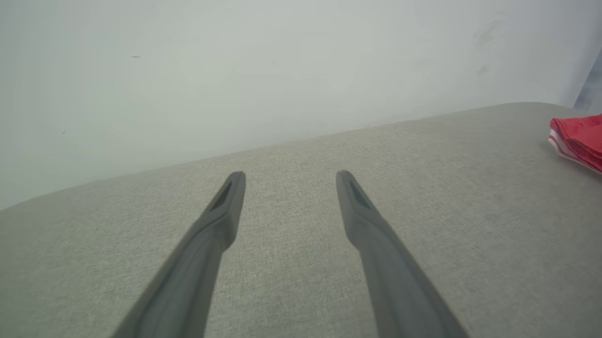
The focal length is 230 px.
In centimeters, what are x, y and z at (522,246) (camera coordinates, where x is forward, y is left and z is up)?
(18.4, -18.5, -7.1)

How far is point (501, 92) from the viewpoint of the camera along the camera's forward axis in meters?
0.689

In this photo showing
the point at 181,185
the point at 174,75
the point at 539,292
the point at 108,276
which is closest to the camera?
the point at 539,292

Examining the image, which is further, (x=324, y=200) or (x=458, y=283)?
(x=324, y=200)

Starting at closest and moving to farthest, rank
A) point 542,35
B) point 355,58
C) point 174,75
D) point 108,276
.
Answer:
1. point 108,276
2. point 174,75
3. point 355,58
4. point 542,35

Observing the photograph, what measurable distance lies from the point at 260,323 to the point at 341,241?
9.0 centimetres

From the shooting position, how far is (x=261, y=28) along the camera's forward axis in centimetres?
46.9

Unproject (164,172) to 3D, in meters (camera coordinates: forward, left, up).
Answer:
(0.370, 0.221, -0.017)

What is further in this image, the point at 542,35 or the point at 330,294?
the point at 542,35

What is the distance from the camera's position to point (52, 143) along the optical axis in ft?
1.596

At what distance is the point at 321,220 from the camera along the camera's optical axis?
0.230 metres

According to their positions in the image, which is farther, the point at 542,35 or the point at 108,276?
the point at 542,35

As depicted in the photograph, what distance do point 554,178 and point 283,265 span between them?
0.318 metres

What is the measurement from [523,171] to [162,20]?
0.620 metres

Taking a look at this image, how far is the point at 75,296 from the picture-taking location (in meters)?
0.183

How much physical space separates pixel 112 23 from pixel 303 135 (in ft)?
1.480

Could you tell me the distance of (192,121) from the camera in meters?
0.530

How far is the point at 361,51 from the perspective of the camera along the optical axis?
53.9 cm

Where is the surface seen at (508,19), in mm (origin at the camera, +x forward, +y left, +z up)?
(575, -547, 380)

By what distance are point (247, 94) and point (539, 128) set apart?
0.550 metres

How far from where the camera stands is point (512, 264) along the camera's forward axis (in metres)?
0.172

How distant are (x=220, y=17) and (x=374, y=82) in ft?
1.243

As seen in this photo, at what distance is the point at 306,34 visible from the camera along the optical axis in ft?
1.619
